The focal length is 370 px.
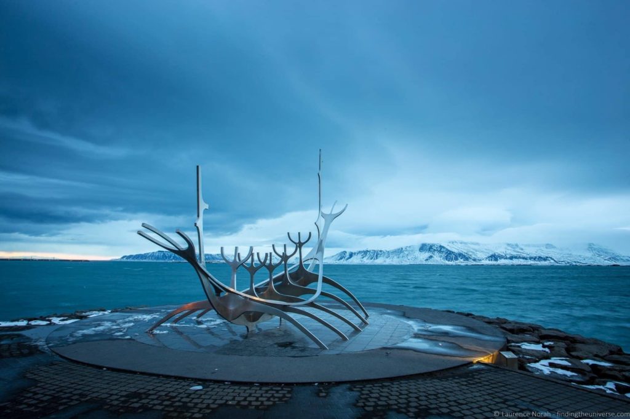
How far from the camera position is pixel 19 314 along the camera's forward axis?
117 ft

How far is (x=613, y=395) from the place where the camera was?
274 inches

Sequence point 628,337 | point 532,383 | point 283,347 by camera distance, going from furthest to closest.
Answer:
point 628,337, point 283,347, point 532,383

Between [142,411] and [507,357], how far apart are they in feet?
26.7

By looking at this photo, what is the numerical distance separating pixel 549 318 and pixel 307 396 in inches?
1425

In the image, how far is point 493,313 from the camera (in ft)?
131

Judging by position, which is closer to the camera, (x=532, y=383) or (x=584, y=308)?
(x=532, y=383)

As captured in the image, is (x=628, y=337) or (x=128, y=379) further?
(x=628, y=337)

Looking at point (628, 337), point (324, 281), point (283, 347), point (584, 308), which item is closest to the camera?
point (283, 347)

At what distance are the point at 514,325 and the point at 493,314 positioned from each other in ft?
81.8

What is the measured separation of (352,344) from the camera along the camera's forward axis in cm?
1104

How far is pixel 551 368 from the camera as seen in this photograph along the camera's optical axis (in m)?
10.2

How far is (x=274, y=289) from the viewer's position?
1373cm

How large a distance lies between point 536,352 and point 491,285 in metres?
76.0

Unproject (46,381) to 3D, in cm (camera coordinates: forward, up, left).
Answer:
(768, -354, 551)

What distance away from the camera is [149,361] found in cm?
904

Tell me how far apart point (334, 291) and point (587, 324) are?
33.2m

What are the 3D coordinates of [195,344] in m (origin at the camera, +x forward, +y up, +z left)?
(11.08, -4.02, 3.53)

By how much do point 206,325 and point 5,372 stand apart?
6951 millimetres

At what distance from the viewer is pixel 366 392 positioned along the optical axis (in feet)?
23.2

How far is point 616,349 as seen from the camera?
12.8m

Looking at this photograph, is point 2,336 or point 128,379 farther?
point 2,336

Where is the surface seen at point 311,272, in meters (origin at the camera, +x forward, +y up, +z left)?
(15.77, -2.66, 0.17)
